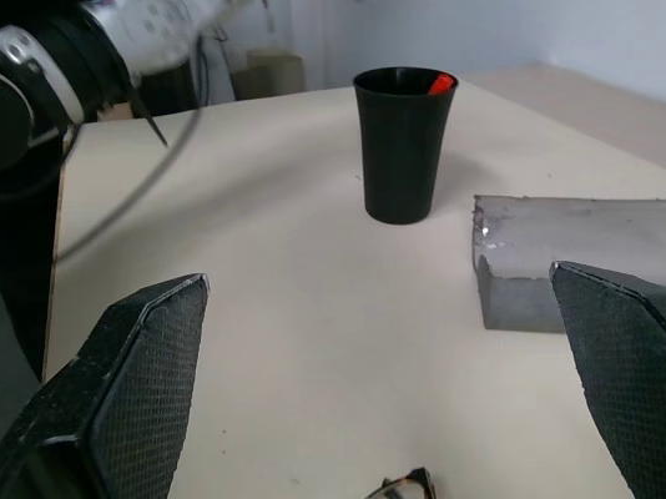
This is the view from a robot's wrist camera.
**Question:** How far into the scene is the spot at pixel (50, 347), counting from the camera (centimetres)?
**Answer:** approximately 31.7 centimetres

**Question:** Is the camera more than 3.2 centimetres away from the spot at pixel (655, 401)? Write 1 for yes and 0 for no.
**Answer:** 1

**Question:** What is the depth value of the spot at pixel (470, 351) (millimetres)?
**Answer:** approximately 304 millimetres

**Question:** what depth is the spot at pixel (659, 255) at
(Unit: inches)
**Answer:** approximately 14.8 inches

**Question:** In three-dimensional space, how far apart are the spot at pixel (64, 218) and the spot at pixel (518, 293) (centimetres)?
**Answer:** approximately 38.6 centimetres

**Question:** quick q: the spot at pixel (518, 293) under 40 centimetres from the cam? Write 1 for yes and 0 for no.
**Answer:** 1

